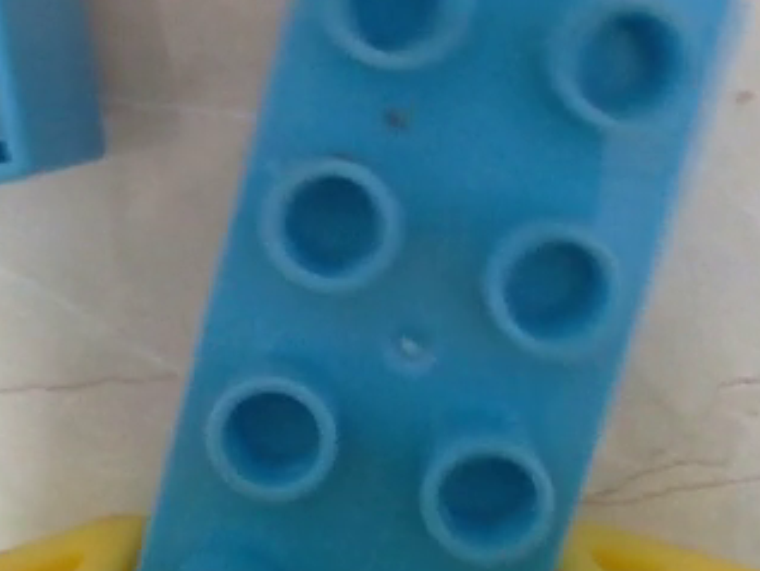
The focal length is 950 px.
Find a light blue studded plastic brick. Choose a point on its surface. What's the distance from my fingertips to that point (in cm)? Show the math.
Where the fingertips would meet: pixel (337, 562), depth ≈ 9.3 cm
Light blue studded plastic brick: pixel (490, 89), depth ≈ 6.2 cm
Forward = object depth - fingertip depth = 6.2 - 9.3 = -3.1 cm
Right of the fingertips ≈ 1.0 cm
Down from the fingertips ≈ -4.3 cm
Straight-line distance = √(forward² + right² + down²) = √((-3.1)² + 1.0² + (-4.3)²) = 5.4 cm
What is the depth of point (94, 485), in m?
0.095
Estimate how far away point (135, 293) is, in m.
0.092
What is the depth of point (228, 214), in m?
0.090
